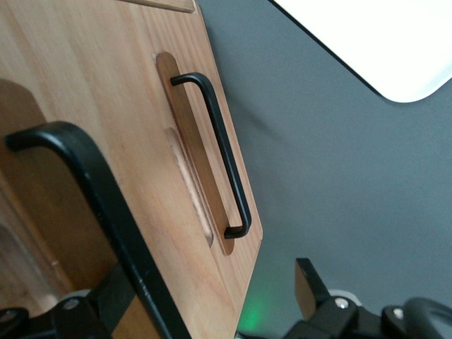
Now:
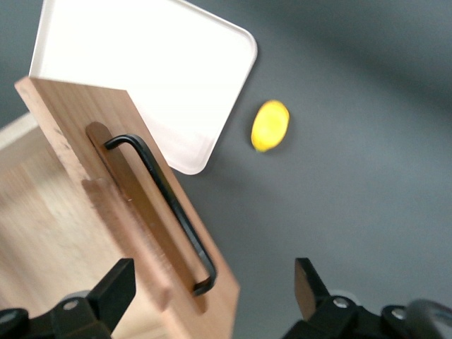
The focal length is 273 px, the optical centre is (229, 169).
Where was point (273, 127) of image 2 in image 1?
out of view
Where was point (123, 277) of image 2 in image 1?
on the gripper
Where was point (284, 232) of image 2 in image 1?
out of view
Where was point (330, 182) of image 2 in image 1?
out of view
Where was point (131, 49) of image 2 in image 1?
out of view
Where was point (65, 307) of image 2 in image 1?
on the gripper
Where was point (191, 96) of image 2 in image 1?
out of view
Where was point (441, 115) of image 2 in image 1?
out of view
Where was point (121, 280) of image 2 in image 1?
on the gripper
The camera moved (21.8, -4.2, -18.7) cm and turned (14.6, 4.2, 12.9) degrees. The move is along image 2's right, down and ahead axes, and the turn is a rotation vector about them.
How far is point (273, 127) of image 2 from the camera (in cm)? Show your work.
In image 1: out of view, so can't triangulate
Depth by eye ~ 43.1 cm
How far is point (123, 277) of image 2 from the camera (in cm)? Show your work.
In image 1: it moves with the camera, so can't triangulate
Depth by eye ~ 12.5 cm
